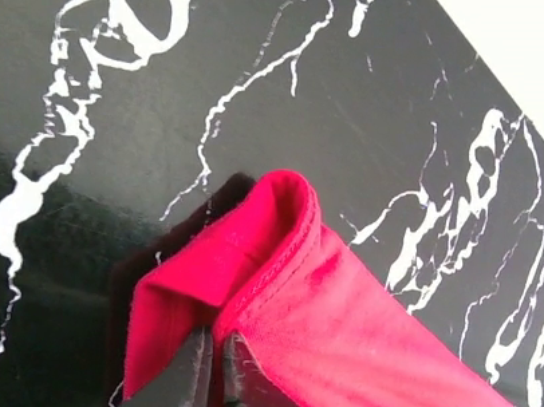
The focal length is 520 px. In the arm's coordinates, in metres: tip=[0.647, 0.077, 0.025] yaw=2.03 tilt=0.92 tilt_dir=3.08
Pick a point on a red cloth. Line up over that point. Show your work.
Red cloth: pixel (269, 276)
Where the gripper would land: (204, 340)
Error right in the image ≈ 0.012 m
Error up in the image ≈ 0.020 m
Image right, in the arm's axes = (cos(yaw), sin(yaw)) = (cos(2.03), sin(2.03)) = (-0.443, 0.896)
Image up, in the arm's axes = (-sin(yaw), cos(yaw)) = (-0.896, -0.443)
Move = error right · image right + error up · image up = 0.012 · (-0.443, 0.896) + 0.020 · (-0.896, -0.443) = (-0.023, 0.002) m
Goal = tip + move = (0.647, 0.077) + (-0.023, 0.002) = (0.624, 0.079) m
Distance to move = √((-0.023)² + 0.002²) = 0.023 m
Lined up before the move (within 0.02 m)? 0.023 ≥ 0.02, so no
